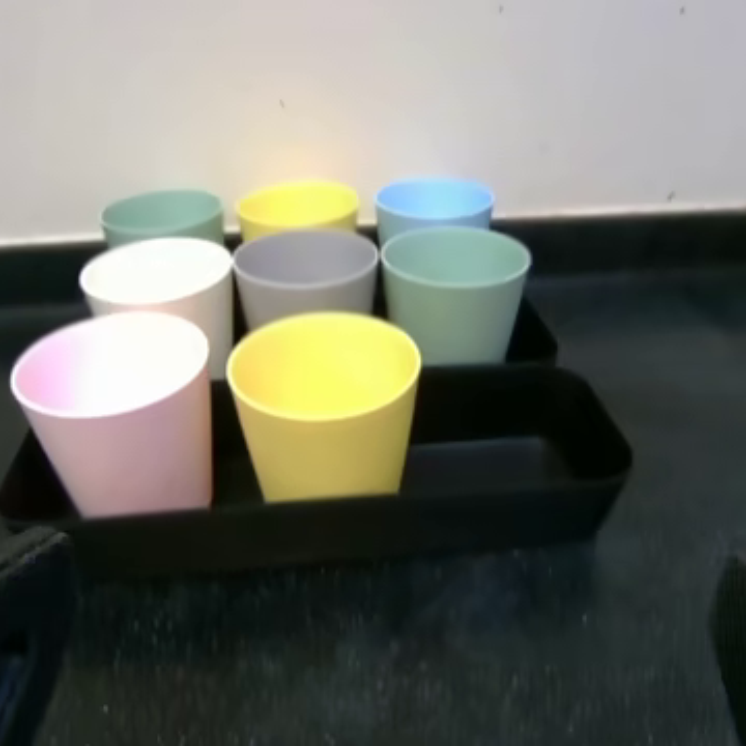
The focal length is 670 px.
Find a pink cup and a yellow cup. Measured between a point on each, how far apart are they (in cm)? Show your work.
Pink cup: pixel (108, 380), depth ≈ 29.9 cm
Yellow cup: pixel (324, 365), depth ≈ 29.7 cm
Difference in the image plane ≈ 9.6 cm
Depth difference = 29.9 - 29.7 = 0.2 cm
Total distance = sqrt(difference in the image plane^2 + depth difference^2) = sqrt(9.6^2 + 0.2^2) = 9.6 cm
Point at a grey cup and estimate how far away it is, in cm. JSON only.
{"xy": [293, 260], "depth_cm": 38.1}
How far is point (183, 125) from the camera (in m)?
0.43
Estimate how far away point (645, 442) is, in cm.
35.1
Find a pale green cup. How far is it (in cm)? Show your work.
Pixel: (467, 311)
Opposite edges: (386, 295), (521, 295)
Apparent size = 521 - 386 = 135 px
Physical size ≈ 6.6 cm
Depth = focal length * physical size / apparent size = 670 * 6.6 / 135 = 32.8 cm
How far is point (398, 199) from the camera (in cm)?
42.1
